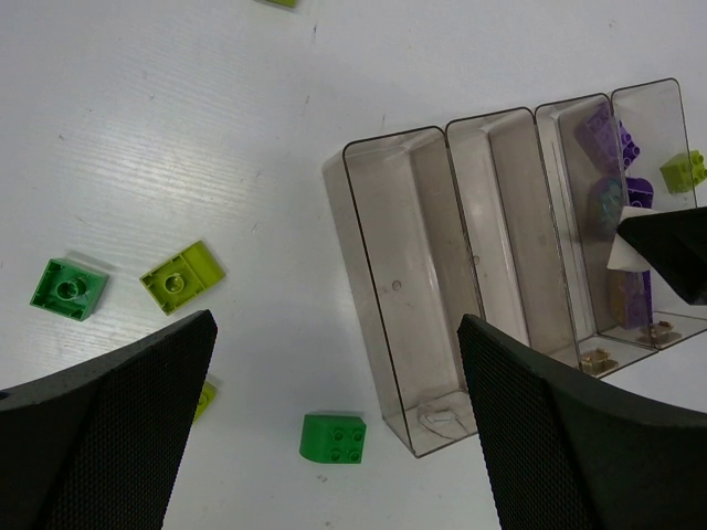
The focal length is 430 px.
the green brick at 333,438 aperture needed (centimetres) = 5.0
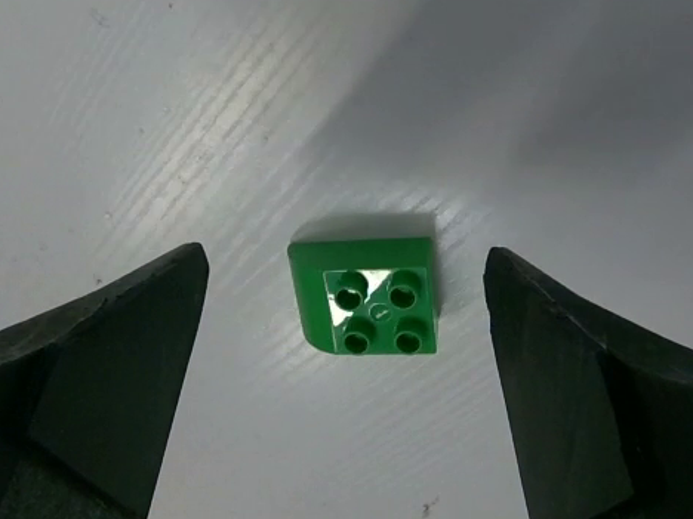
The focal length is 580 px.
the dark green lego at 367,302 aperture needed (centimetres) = 4.5
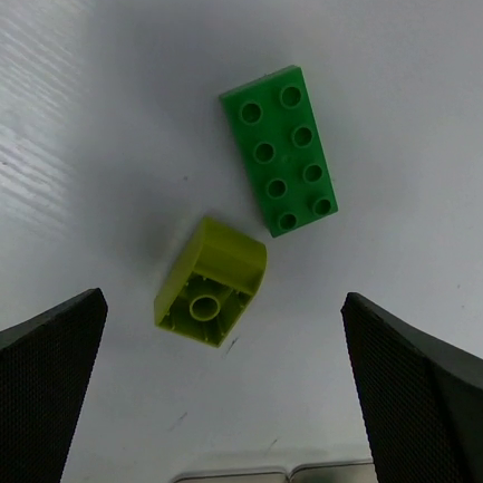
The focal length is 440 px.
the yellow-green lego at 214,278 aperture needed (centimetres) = 3.5
